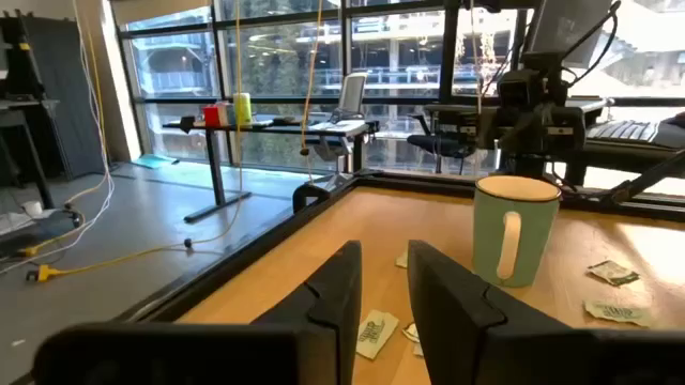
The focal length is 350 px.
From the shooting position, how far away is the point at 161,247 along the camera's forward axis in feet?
7.875

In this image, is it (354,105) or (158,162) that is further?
(158,162)

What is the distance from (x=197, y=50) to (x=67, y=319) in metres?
2.984

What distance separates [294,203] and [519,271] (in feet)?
1.482

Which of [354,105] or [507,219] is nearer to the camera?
[507,219]

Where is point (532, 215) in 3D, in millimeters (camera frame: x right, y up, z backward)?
(207, -21, -381)

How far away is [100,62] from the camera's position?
3.873 meters

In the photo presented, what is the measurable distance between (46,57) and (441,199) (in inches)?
172.54

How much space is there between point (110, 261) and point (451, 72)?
2.311 meters

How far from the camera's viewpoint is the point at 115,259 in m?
2.253

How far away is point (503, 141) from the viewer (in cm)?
48.7

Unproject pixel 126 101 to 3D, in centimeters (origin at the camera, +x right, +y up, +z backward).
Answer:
(-263.0, 114.5, -412.3)

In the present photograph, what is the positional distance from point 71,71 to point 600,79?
16.115ft

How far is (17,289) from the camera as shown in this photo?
1.959m

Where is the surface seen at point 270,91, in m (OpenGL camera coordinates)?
(-0.765, 1.065, -3.508)

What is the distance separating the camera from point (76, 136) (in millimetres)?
3729

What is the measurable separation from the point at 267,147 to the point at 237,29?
1.184 meters

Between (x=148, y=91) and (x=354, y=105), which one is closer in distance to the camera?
(x=354, y=105)

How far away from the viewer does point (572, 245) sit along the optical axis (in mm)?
528

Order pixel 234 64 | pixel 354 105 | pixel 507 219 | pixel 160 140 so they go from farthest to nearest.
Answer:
pixel 160 140
pixel 234 64
pixel 354 105
pixel 507 219

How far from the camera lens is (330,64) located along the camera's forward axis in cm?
322.3

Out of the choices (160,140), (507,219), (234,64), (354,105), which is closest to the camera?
(507,219)

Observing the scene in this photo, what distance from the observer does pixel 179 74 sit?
388.8 cm
